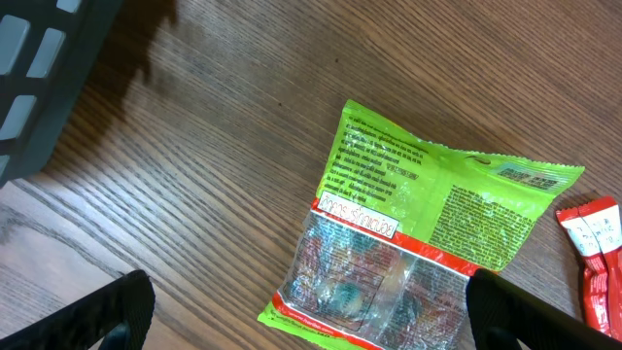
Query: Need the left-right offset of the red packet at (x=579, y=232) wrt the fingertips.
1) 0.177 m right 2) 0.177 m left
Result: 1) 0.177 m right
